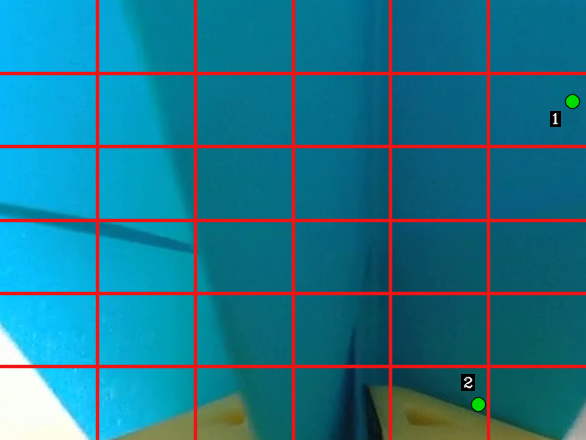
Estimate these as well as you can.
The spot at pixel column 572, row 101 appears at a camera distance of 0.088m.
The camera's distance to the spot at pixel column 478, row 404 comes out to 0.101m.
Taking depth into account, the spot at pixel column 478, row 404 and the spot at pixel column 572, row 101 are 0.051m apart.
